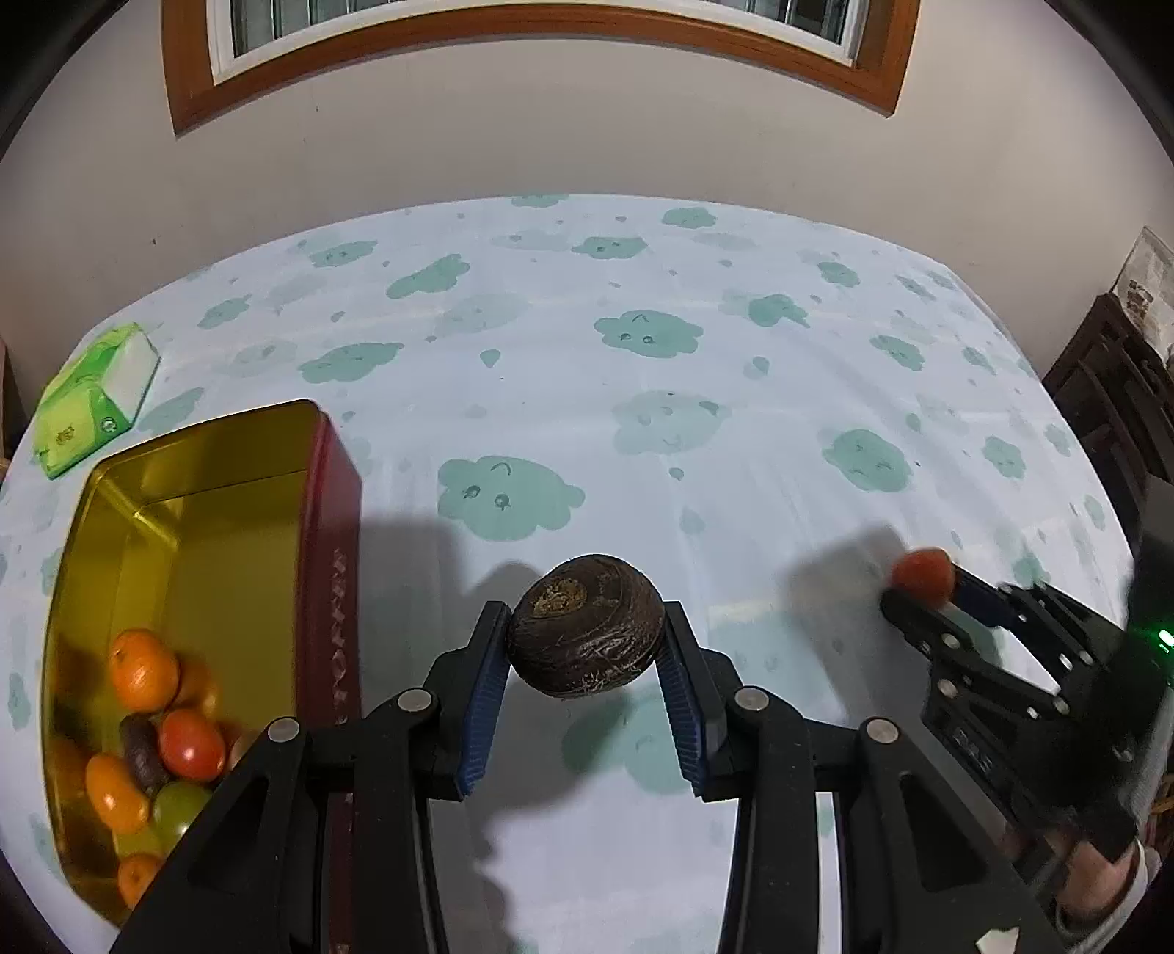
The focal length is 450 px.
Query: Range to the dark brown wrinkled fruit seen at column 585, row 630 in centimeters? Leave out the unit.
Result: 10
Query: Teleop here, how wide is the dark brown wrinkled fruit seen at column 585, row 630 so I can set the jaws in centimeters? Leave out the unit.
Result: 4
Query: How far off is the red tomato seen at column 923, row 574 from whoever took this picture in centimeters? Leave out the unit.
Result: 17
